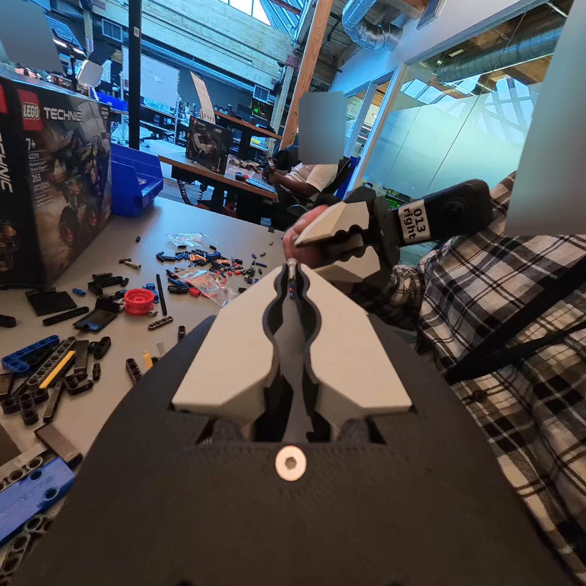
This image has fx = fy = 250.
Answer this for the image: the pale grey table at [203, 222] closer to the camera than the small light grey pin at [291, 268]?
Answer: No
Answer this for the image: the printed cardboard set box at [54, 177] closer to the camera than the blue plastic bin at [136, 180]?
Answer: Yes
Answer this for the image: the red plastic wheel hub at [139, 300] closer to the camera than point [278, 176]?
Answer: Yes
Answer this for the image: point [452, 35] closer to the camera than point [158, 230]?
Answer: No
